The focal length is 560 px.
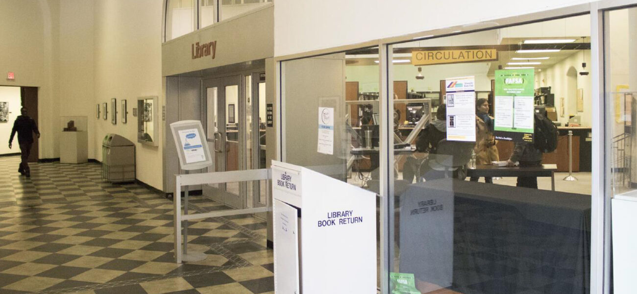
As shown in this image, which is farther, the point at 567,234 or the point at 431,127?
the point at 431,127

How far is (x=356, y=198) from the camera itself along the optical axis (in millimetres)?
3178

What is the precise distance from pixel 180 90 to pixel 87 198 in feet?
7.78

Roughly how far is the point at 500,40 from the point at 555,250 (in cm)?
112

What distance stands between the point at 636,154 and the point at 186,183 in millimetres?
3886

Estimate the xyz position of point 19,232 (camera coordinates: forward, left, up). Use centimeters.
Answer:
(668, 354, -101)

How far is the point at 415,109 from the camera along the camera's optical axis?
11.8ft

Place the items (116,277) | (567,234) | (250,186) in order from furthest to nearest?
(250,186) > (116,277) > (567,234)

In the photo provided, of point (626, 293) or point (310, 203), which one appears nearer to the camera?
point (626, 293)

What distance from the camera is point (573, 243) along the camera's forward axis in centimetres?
276

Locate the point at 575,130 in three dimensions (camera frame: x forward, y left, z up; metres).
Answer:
(2.61, -1.19, 0.08)

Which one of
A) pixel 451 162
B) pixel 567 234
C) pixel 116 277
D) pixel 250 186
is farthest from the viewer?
pixel 250 186

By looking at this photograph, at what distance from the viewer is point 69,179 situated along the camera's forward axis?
1208 cm

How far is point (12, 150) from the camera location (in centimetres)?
1886

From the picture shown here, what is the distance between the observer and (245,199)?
304 inches

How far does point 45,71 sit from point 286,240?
15524mm

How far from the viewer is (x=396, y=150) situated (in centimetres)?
371

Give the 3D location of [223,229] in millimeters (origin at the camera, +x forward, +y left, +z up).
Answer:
(6730, 1138, -986)

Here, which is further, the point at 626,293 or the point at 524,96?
the point at 524,96

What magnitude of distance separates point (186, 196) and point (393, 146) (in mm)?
2437

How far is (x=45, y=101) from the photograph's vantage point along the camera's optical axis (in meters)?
16.3

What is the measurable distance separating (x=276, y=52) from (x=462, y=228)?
277cm

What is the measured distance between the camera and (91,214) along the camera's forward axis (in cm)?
786
